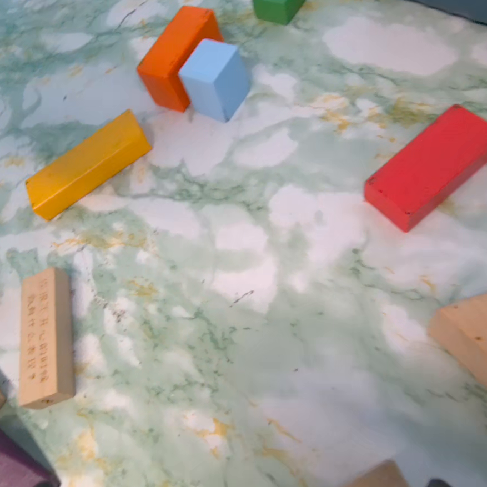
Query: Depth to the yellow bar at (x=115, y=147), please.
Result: The camera is 25.2 cm from the yellow bar at (x=115, y=147).
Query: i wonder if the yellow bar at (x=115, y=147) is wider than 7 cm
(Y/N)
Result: N
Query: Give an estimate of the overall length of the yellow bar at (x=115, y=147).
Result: About 8.9 cm.
